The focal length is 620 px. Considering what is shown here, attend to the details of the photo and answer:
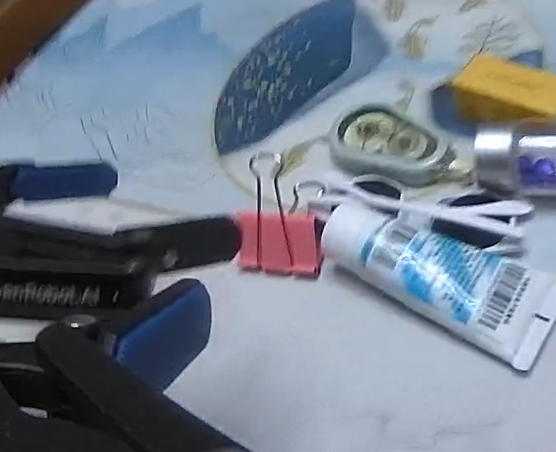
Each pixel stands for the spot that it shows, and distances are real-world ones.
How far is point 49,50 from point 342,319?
521 millimetres

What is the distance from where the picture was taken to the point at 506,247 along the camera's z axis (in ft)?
0.98

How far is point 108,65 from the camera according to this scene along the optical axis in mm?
586

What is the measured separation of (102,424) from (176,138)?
0.41 m

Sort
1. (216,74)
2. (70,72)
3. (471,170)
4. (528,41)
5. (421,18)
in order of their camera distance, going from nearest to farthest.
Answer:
(471,170) < (528,41) < (421,18) < (216,74) < (70,72)

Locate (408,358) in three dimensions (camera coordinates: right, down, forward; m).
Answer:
(0.061, 0.066, 0.293)

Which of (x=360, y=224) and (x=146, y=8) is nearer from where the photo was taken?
(x=360, y=224)

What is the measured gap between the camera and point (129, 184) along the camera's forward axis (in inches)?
18.04

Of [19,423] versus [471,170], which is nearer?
[19,423]

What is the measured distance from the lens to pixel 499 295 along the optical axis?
275mm

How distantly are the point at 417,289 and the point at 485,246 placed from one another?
5.0cm

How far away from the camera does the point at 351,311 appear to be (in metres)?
0.32

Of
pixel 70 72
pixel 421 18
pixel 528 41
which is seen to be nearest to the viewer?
pixel 528 41

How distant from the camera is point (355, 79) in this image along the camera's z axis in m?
0.43

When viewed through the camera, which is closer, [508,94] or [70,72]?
[508,94]

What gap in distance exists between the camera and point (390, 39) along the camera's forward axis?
0.45 metres

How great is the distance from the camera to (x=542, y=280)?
0.914 feet

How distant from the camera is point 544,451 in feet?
0.78

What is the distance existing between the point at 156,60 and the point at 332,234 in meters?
0.32

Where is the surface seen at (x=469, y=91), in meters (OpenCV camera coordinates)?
(0.111, -0.079, 0.344)

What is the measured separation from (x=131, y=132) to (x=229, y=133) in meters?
0.10

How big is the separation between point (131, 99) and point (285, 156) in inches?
7.47

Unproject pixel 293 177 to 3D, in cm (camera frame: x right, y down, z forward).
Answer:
(1.0, -3.1, 39.7)
